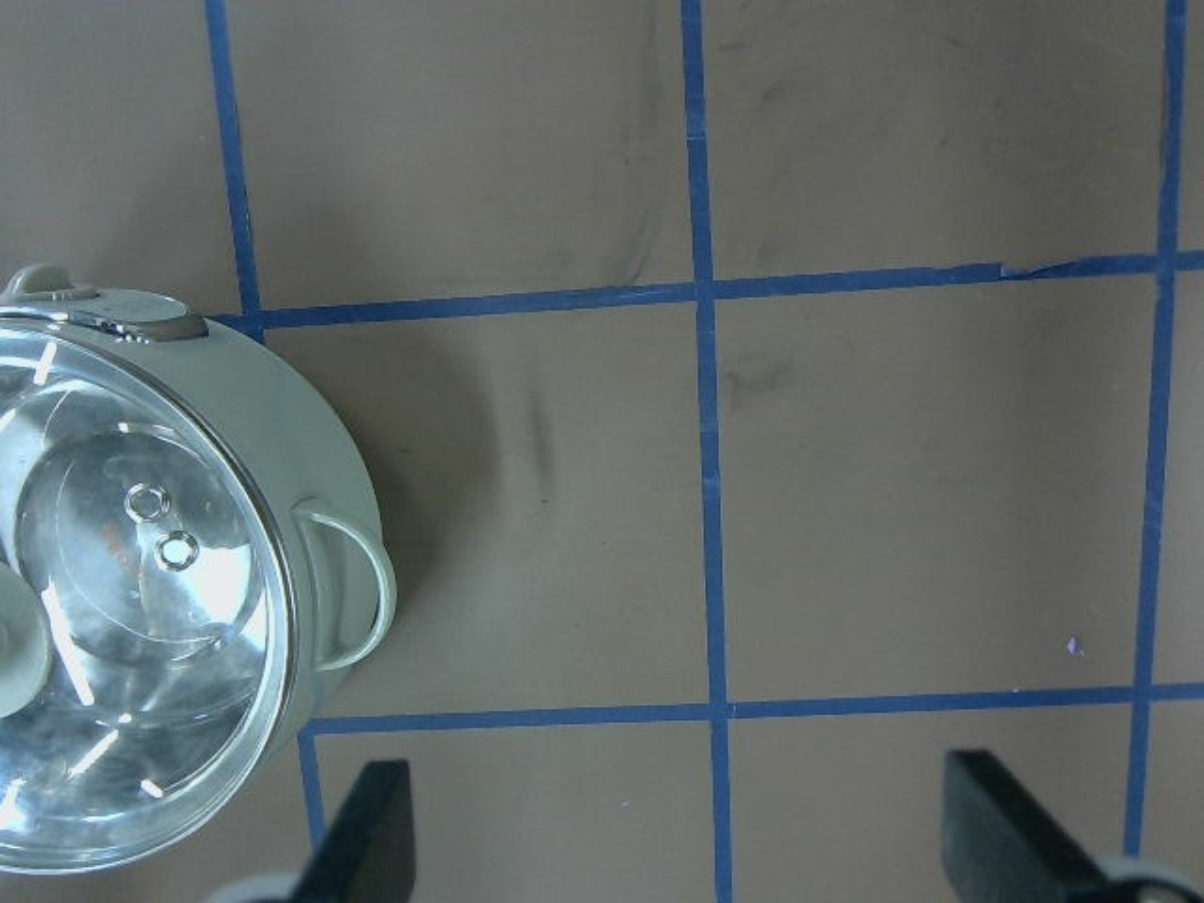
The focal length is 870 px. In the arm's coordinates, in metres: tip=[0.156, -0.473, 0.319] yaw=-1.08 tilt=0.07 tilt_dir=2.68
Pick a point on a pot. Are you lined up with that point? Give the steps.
Pot: at (198, 584)
Going straight down, the gripper lands at: (661, 479)
Gap right in the image ≈ -0.236 m
Gap up in the image ≈ -0.041 m
Image right, in the arm's axes = (cos(yaw), sin(yaw)) = (cos(-1.08), sin(-1.08)) = (0.471, -0.882)
Image up, in the arm's axes = (-sin(yaw), cos(yaw)) = (0.882, 0.471)
Move = gap right * image right + gap up * image up = -0.236 * (0.471, -0.882) + (-0.041) * (0.882, 0.471) = (-0.147, 0.189) m
New position = tip + move = (0.156, -0.473) + (-0.147, 0.189) = (0.009, -0.284) m
Length of the move = sqrt((-0.147)^2 + 0.189^2) = 0.239 m
Lined up (within 0.02 m)? 0.239 >= 0.02, so no
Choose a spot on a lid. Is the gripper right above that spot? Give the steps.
Lid: at (143, 612)
Going straight down, the gripper lands at: (661, 479)
Gap right in the image ≈ -0.264 m
Gap up in the image ≈ -0.055 m
Image right, in the arm's axes = (cos(yaw), sin(yaw)) = (cos(-1.08), sin(-1.08)) = (0.471, -0.882)
Image up, in the arm's axes = (-sin(yaw), cos(yaw)) = (0.882, 0.471)
Move = gap right * image right + gap up * image up = -0.264 * (0.471, -0.882) + (-0.055) * (0.882, 0.471) = (-0.173, 0.207) m
New position = tip + move = (0.156, -0.473) + (-0.173, 0.207) = (-0.017, -0.266) m
Length of the move = sqrt((-0.173)^2 + 0.207^2) = 0.270 m
Lined up (within 0.02 m)? 0.270 >= 0.02, so no
